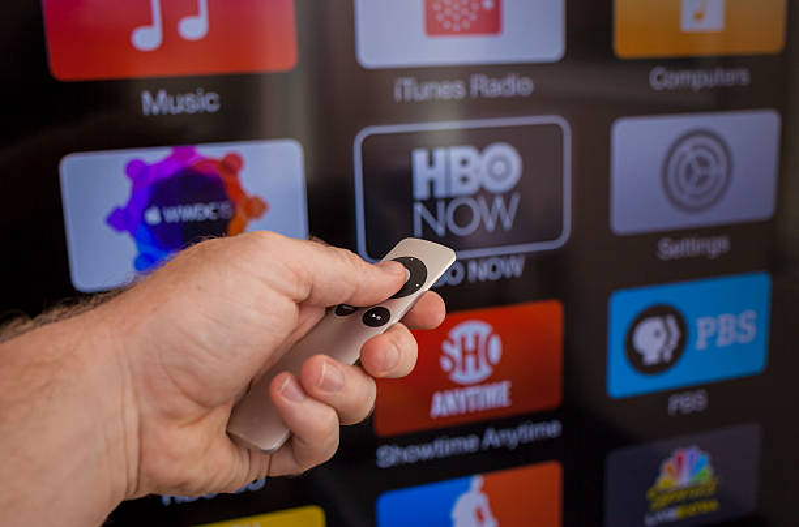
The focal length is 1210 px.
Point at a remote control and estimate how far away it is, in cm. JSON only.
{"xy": [337, 339], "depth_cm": 44.7}
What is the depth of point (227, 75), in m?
0.509
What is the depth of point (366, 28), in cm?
52.6
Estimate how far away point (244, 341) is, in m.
0.442
